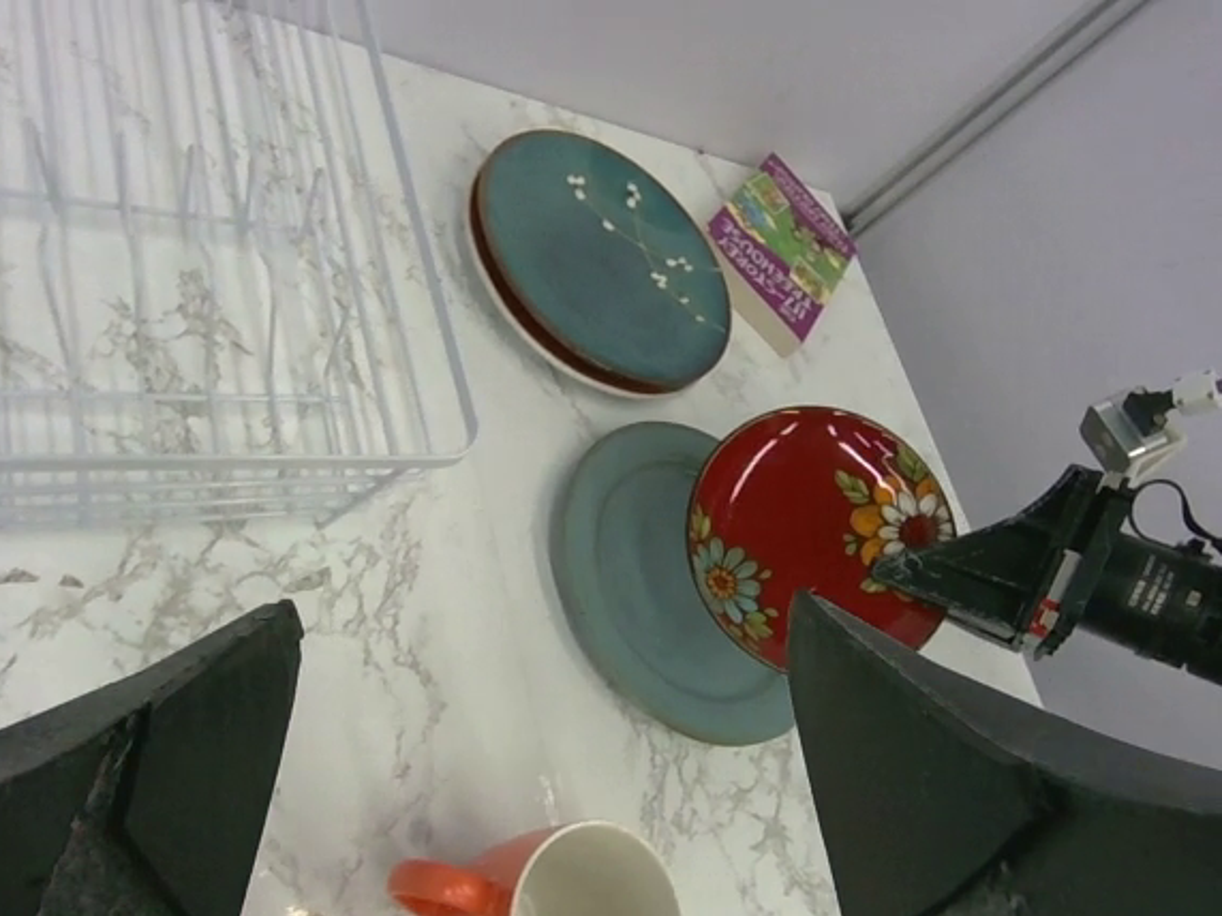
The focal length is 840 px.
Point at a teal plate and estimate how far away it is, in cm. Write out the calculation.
Pixel: (645, 626)
Edges: (612, 433), (703, 739)
Size in the image = √((703 - 612)² + (739 - 433)²) = 319 px
Actual size ≈ 19.9 cm
Distance = focal length · actual size / size in the image = 840 · 19.9 / 319 = 52.4 cm
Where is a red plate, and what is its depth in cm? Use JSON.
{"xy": [810, 491], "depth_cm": 49.1}
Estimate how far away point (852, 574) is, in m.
0.482
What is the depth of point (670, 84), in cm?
70.9
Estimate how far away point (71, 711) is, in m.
0.095
